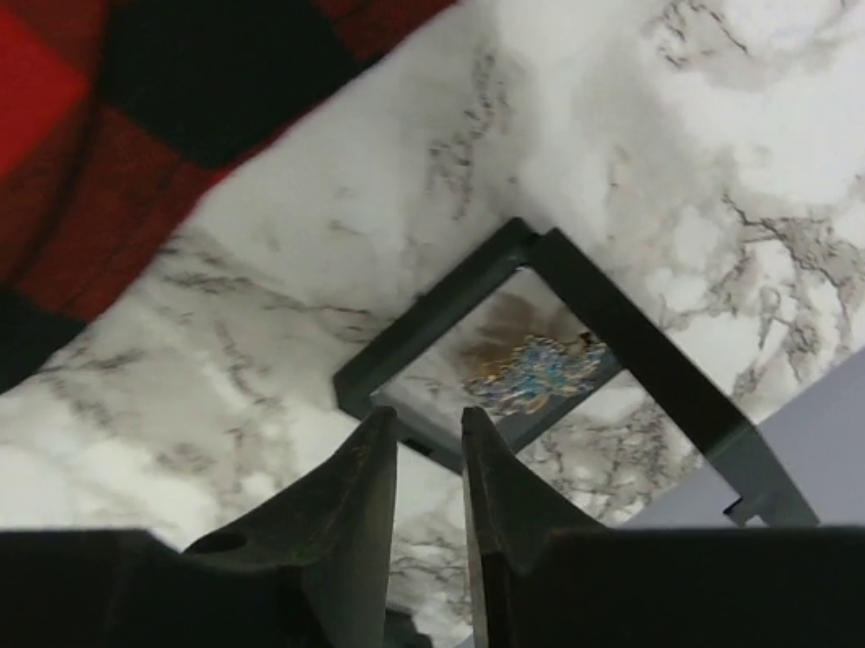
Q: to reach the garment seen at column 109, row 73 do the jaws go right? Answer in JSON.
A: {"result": false}
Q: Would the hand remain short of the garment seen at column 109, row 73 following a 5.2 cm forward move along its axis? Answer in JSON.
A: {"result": false}
